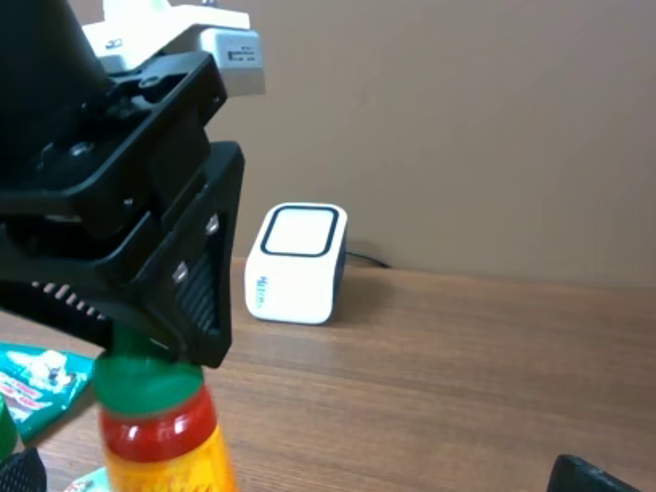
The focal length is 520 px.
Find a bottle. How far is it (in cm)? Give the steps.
Position in the image: (166, 457)
Endpoints: (107, 463), (226, 445)
Apparent span = sqrt((226 - 107)^2 + (463 - 445)^2) = 120 px
Actual span ≈ 4.5 cm
Depth = focal length * actual span / apparent span = 520 * 4.5 / 120 = 19.5 cm
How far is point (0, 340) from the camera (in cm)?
52.3
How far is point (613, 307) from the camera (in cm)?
53.3
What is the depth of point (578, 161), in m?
0.54
